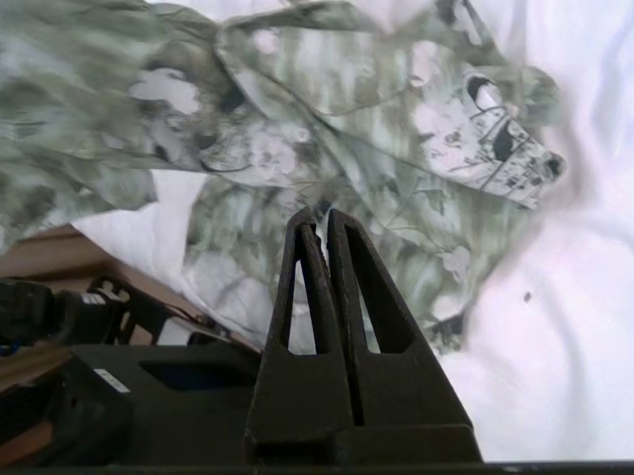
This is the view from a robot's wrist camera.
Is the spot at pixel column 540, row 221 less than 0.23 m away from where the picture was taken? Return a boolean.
false
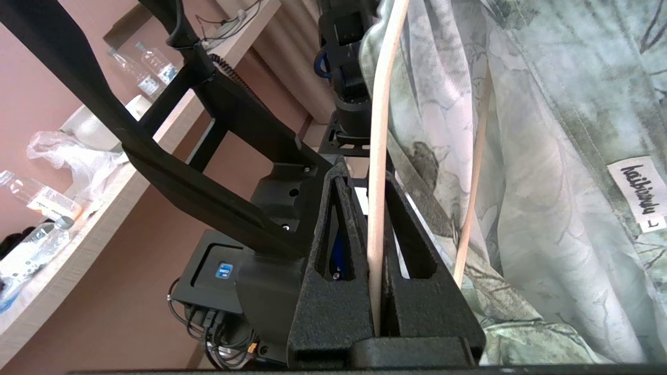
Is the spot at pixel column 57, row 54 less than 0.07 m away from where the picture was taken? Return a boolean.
false
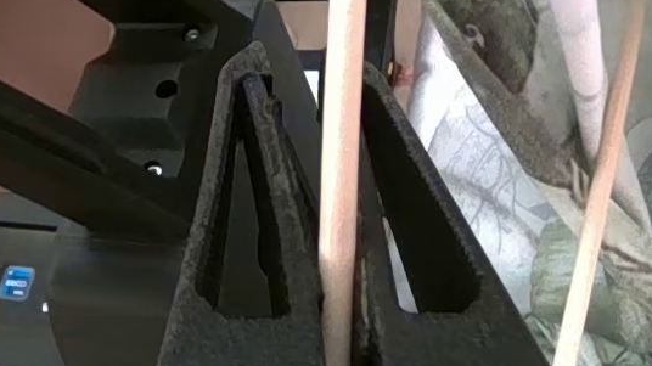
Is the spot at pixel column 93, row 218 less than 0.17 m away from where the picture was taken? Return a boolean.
false
